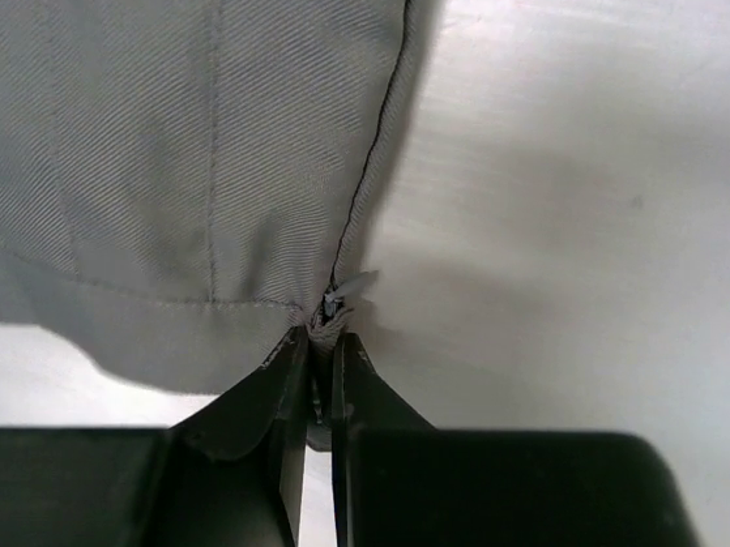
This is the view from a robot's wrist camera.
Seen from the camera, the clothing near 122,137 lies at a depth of 0.138m.
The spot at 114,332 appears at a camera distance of 0.180m.
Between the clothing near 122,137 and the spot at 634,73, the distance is 0.124m.
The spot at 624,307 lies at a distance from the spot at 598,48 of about 0.058m.
